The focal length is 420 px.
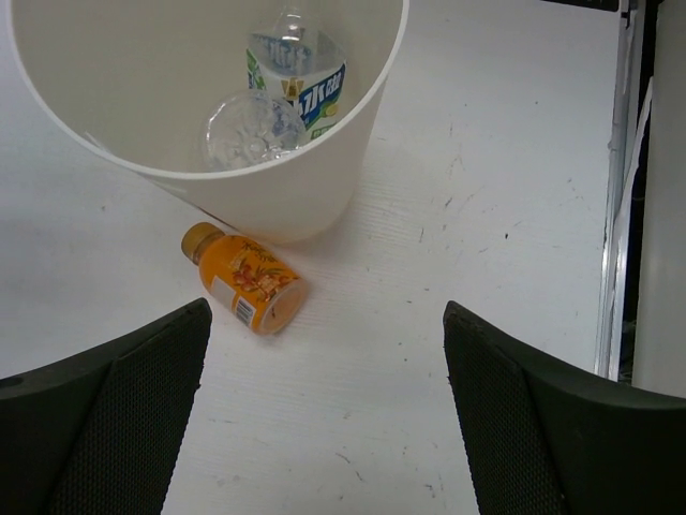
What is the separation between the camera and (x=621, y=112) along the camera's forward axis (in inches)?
18.03

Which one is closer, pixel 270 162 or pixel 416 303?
pixel 270 162

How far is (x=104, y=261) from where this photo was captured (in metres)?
0.426

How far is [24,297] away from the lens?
1.378 feet

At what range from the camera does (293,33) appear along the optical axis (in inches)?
11.32

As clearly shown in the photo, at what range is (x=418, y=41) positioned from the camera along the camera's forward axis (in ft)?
1.515

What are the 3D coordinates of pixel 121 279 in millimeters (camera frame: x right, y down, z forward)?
(-225, 16, 423)

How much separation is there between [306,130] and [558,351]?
32.1 centimetres

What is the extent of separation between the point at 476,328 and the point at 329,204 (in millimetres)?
232

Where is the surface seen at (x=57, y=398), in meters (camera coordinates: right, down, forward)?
(-0.050, 0.023, 0.072)

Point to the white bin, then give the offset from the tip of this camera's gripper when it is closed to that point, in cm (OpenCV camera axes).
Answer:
[268, 204], offset (-3.8, -5.2, 10.0)

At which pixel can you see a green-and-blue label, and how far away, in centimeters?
(319,97), 30.7 centimeters

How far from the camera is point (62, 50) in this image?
0.721ft

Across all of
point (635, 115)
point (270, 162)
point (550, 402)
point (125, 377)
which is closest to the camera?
point (550, 402)

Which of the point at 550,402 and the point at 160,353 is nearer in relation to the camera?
the point at 550,402

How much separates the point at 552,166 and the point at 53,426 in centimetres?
47.7

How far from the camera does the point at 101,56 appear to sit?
0.247 m

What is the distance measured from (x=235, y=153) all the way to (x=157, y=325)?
20.7cm

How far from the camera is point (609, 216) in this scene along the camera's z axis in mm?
437
